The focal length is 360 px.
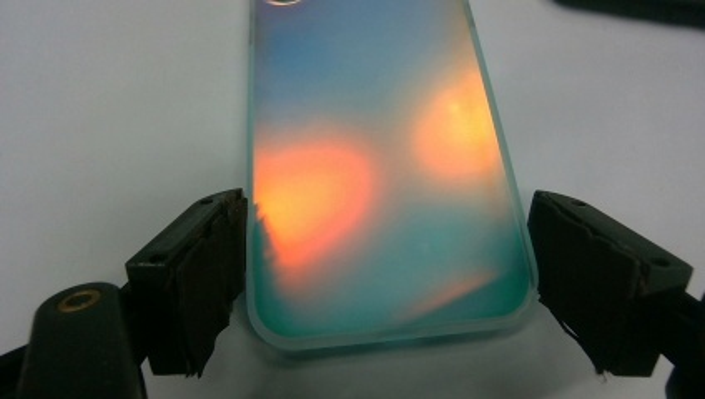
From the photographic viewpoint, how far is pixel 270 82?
0.105 metres

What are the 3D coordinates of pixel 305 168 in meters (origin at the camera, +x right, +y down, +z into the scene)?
(-0.012, -0.008, 0.095)

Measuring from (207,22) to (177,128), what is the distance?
0.149ft

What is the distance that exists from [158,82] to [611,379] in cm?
15.6

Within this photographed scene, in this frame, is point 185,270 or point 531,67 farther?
point 531,67

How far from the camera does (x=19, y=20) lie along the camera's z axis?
0.137m

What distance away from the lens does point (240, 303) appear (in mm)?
85

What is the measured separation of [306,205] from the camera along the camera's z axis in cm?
9.2

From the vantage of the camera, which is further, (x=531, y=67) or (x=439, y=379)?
(x=531, y=67)

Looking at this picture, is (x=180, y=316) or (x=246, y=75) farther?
(x=246, y=75)

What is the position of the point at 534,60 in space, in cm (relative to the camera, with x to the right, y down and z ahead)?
(6.2, -4.7, 12.2)

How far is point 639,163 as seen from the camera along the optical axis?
0.354 feet

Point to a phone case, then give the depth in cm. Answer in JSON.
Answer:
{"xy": [374, 125], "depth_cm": 9.8}

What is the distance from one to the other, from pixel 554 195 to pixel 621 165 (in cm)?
4.3

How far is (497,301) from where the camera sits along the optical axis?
8.4 centimetres

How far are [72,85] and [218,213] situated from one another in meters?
0.095

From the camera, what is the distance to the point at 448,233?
8.8 centimetres

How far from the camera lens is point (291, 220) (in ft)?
0.298
